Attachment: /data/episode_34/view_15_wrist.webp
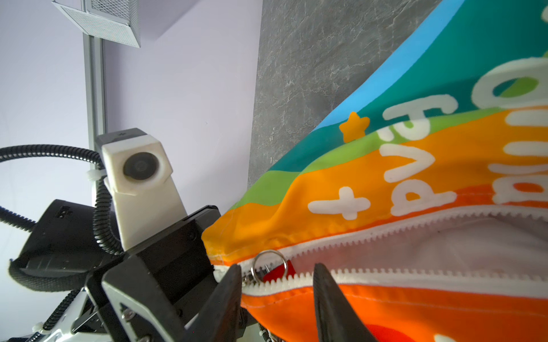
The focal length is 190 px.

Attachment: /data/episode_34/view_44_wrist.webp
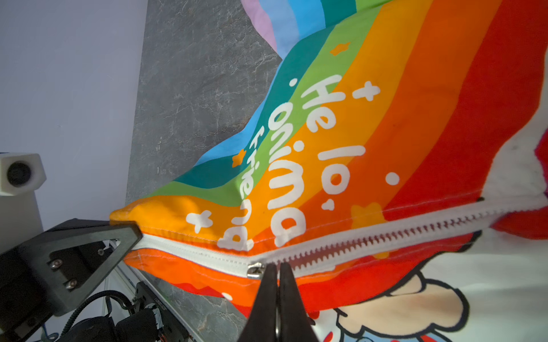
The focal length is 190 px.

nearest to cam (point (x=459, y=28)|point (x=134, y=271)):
point (x=459, y=28)
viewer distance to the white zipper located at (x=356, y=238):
110 millimeters
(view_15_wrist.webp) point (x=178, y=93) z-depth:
543 millimeters
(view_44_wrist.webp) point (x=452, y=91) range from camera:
127 millimeters
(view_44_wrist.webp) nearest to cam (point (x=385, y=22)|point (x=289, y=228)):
point (x=289, y=228)
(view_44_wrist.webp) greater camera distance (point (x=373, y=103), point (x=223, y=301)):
point (x=223, y=301)
